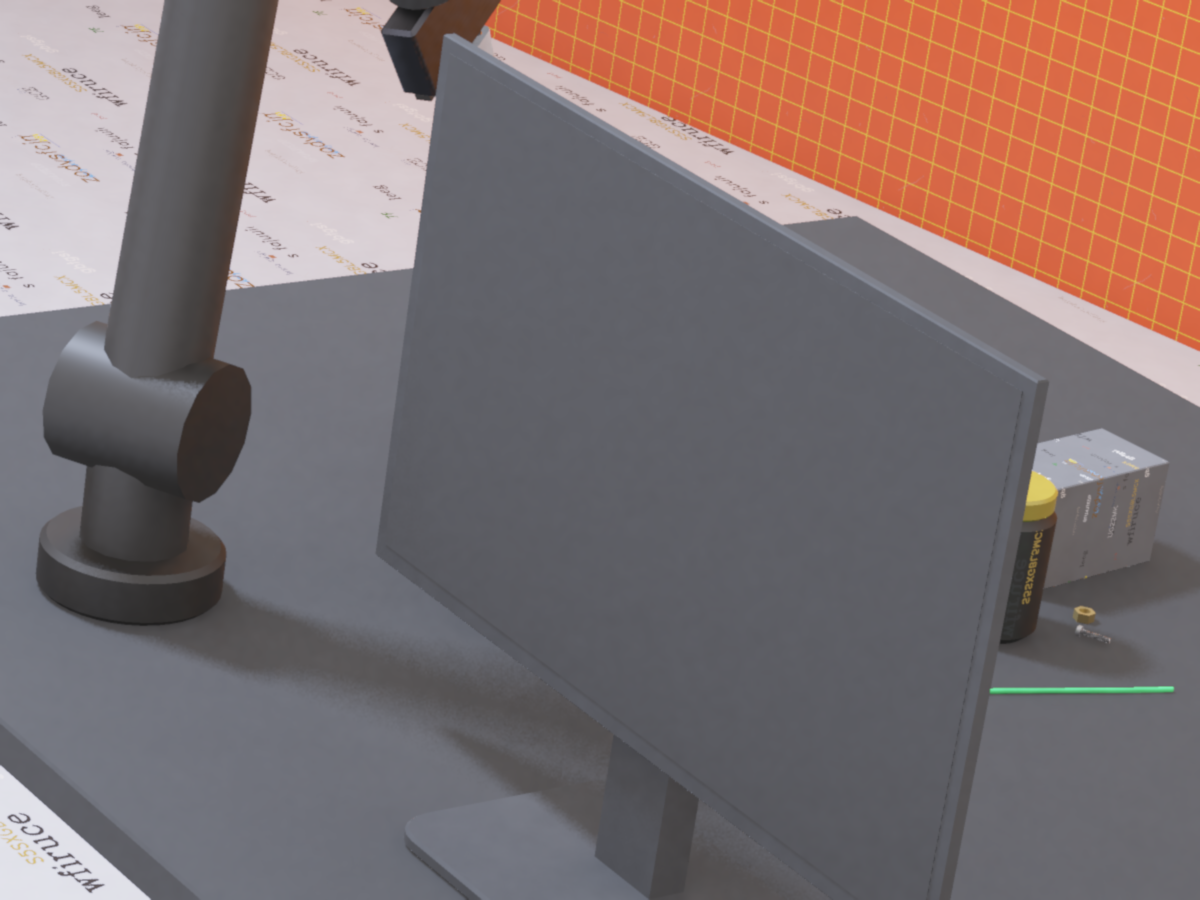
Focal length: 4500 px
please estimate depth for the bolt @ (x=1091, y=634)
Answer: approx. 3.03m
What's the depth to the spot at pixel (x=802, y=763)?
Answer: approx. 2.43m
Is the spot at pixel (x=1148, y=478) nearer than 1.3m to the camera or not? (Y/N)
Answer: N
